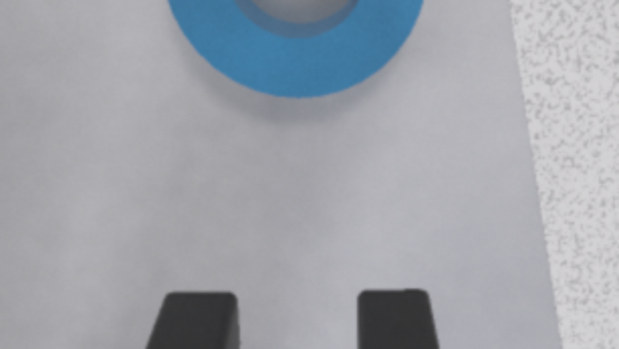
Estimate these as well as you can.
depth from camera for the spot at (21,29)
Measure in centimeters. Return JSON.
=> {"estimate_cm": 23.0}
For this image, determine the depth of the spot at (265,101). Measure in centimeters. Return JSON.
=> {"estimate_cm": 23.4}
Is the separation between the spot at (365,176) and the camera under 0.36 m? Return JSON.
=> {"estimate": true}
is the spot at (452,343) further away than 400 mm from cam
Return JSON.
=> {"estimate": false}
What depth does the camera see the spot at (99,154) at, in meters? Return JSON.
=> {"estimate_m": 0.241}
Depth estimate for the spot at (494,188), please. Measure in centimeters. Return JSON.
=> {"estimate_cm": 24.1}
